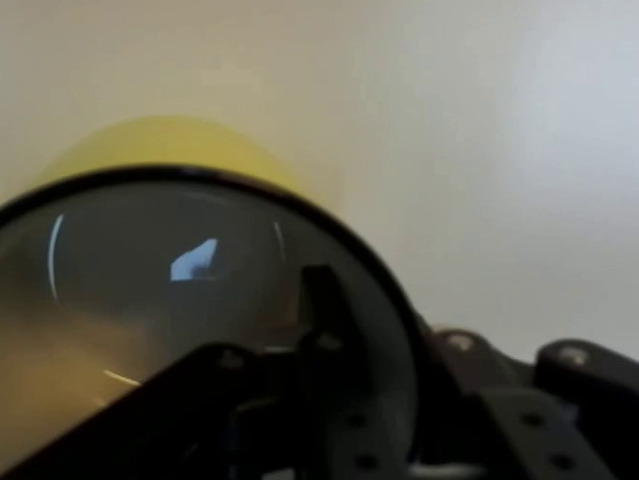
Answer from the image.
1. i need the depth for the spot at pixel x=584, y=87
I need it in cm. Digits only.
20.2
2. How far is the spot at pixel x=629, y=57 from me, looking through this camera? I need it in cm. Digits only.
20.2
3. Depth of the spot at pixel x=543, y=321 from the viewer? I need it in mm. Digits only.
228
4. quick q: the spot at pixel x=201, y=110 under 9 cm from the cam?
no
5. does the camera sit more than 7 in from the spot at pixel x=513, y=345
yes
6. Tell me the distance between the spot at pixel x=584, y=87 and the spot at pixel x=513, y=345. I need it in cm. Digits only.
8.0
